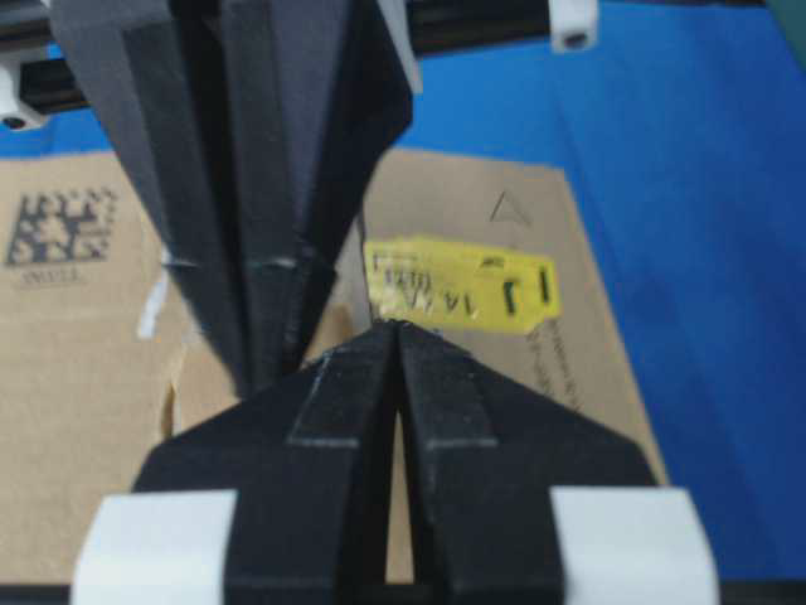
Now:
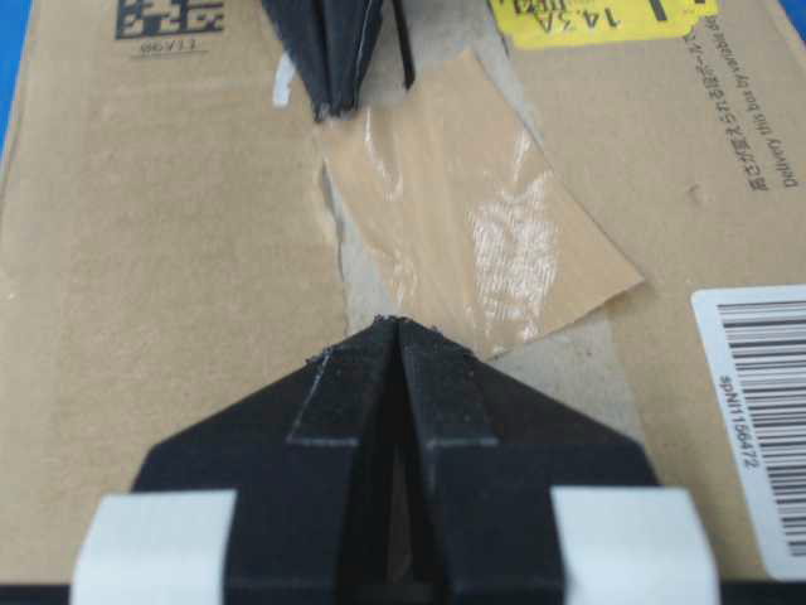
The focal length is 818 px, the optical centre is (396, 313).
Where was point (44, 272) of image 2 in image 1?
out of view
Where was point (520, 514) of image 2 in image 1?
on the gripper
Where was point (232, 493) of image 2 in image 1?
on the gripper
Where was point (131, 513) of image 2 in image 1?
on the gripper
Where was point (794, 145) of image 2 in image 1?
hidden
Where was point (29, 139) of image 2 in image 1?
out of view
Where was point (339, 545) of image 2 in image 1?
on the gripper
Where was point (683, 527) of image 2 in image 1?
on the gripper
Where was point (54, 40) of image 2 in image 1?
out of view
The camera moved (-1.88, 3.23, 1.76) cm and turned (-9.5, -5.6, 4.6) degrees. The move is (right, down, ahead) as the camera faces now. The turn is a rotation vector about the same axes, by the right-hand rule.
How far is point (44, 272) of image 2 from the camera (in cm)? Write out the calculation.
Same point in image 1: out of view, so can't triangulate
Depth ≈ 18.9 cm
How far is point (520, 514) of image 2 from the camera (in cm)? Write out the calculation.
Same point in image 1: it moves with the camera, so can't triangulate
Depth ≈ 8.2 cm
